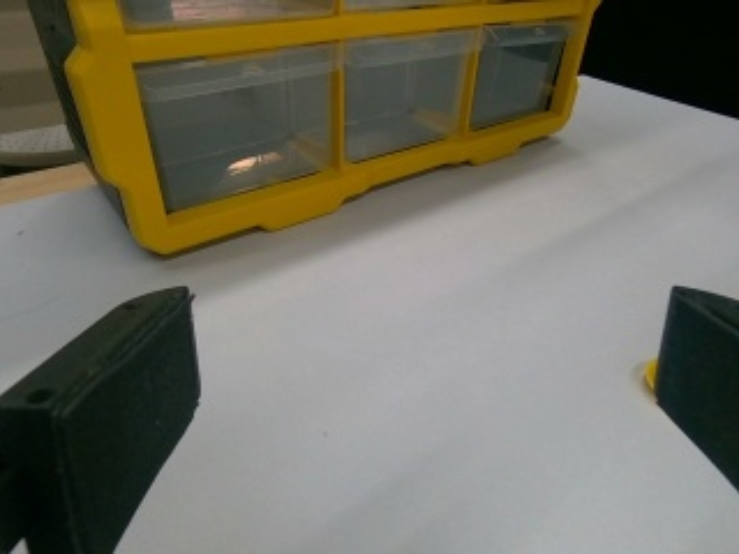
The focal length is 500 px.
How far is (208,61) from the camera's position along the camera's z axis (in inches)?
9.80

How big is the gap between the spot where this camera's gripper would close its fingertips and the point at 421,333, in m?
0.139

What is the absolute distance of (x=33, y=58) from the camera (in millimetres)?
1054

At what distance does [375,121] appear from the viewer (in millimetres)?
346

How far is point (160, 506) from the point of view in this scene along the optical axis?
173 mm

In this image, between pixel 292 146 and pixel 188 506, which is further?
pixel 292 146

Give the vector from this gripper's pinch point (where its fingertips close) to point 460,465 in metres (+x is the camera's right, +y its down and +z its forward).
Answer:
(0.025, 0.065, 0.079)

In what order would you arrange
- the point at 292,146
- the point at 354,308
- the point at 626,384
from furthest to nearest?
the point at 292,146 → the point at 354,308 → the point at 626,384

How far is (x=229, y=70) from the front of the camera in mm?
255

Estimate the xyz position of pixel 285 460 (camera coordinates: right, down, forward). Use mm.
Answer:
(-32, 70, 190)

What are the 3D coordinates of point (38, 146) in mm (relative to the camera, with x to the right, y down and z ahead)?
(-701, -276, 1058)

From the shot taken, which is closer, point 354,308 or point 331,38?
point 354,308

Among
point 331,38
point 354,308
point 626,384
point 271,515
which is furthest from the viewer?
point 331,38

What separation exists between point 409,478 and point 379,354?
0.064 m

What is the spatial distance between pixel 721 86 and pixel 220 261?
79.5 centimetres

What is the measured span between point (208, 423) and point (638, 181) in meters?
0.374

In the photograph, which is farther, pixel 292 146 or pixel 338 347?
pixel 292 146

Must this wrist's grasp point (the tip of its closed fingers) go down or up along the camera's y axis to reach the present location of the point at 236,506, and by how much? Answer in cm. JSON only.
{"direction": "down", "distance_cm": 7.3}

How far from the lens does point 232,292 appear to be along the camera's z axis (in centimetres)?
26.7

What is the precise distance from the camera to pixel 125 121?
232 millimetres

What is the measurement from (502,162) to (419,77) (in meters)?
0.111

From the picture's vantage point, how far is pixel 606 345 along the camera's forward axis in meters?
0.249

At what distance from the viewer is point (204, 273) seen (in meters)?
0.279

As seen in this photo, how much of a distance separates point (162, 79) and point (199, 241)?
8.9cm

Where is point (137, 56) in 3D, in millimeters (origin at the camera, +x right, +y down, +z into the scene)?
(-104, -99, 224)

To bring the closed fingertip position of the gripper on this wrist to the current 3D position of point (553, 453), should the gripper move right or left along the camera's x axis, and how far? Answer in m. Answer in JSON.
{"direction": "right", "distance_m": 0.063}

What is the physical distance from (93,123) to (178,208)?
0.068m
